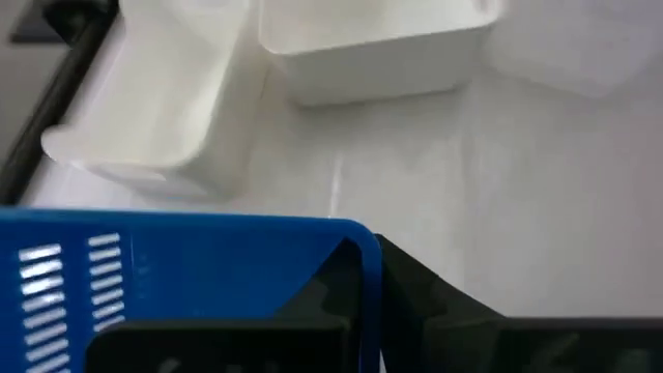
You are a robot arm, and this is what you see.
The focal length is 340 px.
[INFO] point x=58, y=312 distance from lens (centimeters): 16.1
[INFO] point x=58, y=312 distance from point x=1, y=131 (centimeters): 39.2
[INFO] camera-to-point x=396, y=60 distance (centimeters): 29.3
[INFO] point x=437, y=63 depth from viewpoint (centimeters): 30.3
